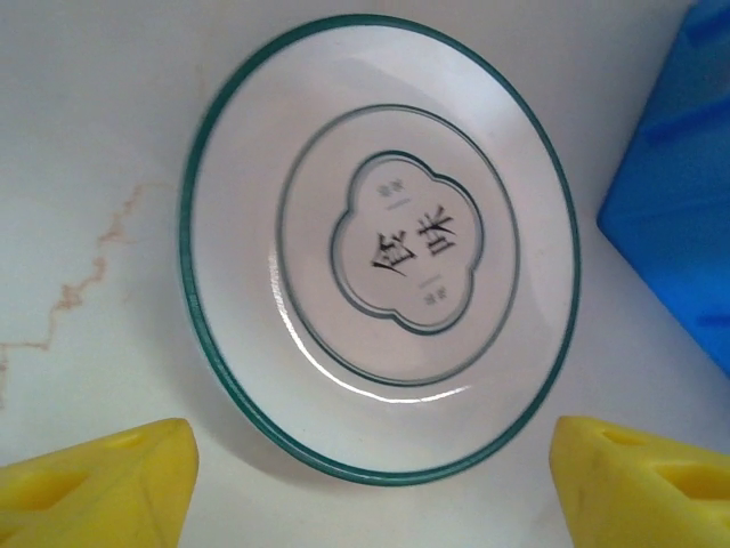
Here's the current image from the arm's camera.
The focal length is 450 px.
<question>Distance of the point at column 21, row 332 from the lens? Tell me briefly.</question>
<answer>About 5.0 inches from the camera.</answer>
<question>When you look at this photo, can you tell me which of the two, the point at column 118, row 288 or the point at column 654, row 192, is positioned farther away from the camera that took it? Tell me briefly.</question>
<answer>The point at column 654, row 192 is further away.</answer>
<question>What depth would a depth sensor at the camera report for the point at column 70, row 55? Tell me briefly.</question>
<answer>Around 5.5 inches.</answer>
